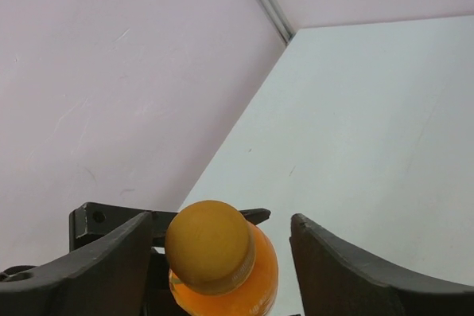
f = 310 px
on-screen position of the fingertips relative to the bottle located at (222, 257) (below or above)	above
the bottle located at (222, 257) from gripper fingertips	0.022 m
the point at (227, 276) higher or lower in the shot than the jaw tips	lower
